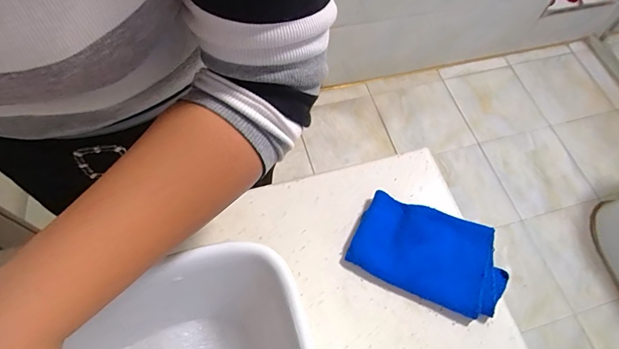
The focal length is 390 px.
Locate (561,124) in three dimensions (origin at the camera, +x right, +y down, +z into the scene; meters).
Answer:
(0.934, -0.186, 1.451)

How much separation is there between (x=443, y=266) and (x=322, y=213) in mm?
135

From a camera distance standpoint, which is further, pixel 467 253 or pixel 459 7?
pixel 459 7

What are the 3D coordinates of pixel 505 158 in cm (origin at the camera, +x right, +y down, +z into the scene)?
(64.8, -5.1, 129.1)

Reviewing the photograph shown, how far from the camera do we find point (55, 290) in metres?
0.198

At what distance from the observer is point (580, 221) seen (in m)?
1.240

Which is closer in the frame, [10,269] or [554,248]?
[10,269]

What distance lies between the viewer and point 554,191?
4.326 ft

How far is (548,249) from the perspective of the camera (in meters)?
1.214

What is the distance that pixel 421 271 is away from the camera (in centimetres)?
39.7

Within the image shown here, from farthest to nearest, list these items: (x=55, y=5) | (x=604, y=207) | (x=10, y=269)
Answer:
1. (x=604, y=207)
2. (x=10, y=269)
3. (x=55, y=5)

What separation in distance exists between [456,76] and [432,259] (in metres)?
1.344

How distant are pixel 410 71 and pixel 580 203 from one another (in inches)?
28.49

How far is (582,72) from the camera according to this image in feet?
4.868

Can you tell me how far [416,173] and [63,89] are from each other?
356mm

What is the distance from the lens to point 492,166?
1.282m

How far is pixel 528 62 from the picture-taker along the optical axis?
153.3 cm

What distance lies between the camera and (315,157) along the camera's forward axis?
130.0cm

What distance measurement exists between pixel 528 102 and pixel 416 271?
4.270ft

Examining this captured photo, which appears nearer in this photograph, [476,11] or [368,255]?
[368,255]

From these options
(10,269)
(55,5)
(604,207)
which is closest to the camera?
(55,5)

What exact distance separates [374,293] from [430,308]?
56 millimetres

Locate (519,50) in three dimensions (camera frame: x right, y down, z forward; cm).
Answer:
(75.1, -44.4, 140.0)
